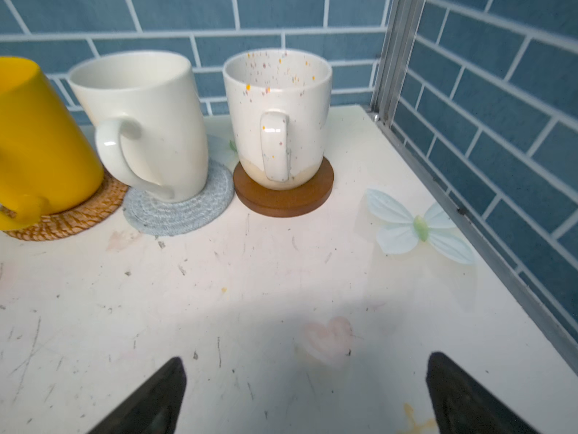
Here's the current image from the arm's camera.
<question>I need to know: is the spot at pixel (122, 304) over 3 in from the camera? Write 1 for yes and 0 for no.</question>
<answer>1</answer>
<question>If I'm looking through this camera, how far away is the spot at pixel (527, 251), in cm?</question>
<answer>23.7 cm</answer>
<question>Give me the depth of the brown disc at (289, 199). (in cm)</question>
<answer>24.5 cm</answer>
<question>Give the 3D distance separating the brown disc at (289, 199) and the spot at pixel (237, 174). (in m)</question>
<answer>0.066 m</answer>
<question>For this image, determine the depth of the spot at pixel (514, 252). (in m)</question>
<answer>0.252 m</answer>
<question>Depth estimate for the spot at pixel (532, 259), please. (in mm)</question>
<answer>233 mm</answer>
